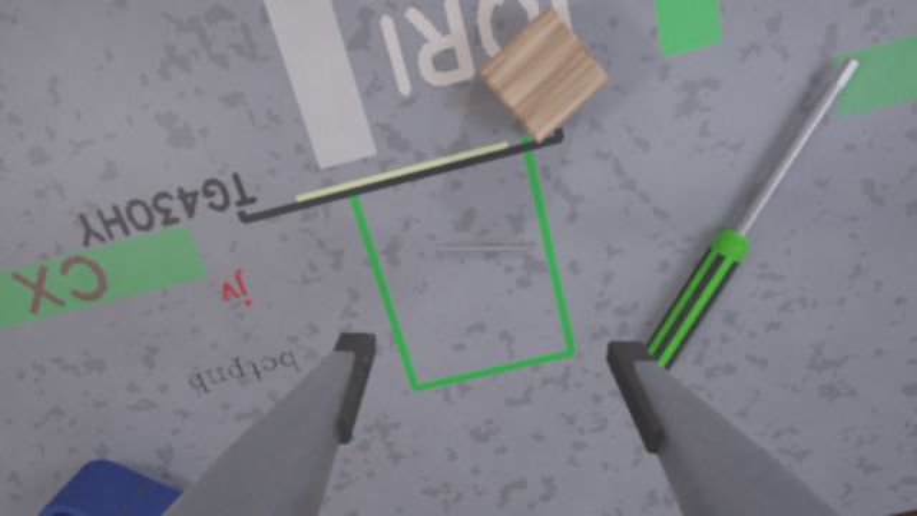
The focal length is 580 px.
(1) Forward distance along the approach axis, fingertips to the screwdriver at (734, 241)? Round it. Reply in plain English.
Solution: The screwdriver at (734, 241) is 8 centimetres ahead.
(2) Determine the lateral and vertical displacement of the end effector required to align it with the screwdriver at (734, 241) in the gripper frame. Round it. Reply in plain English.
Solution: Roughly 10 centimetres to the right and 1 centimetre up.
(3) by how far is the block above or below the gripper axis in the wrist cam image
Round it. Reply in plain English.
Solution: Roughly 7 centimetres up.
(4) In order to align with pixel (348, 476), should the arm translate left or right? Reply in plain English.
Solution: Pretty sure it's left.
(5) Teleop check — nudging the hand 8.4 centimetres forward, would it still be short of the block? Answer yes or no.
Solution: no
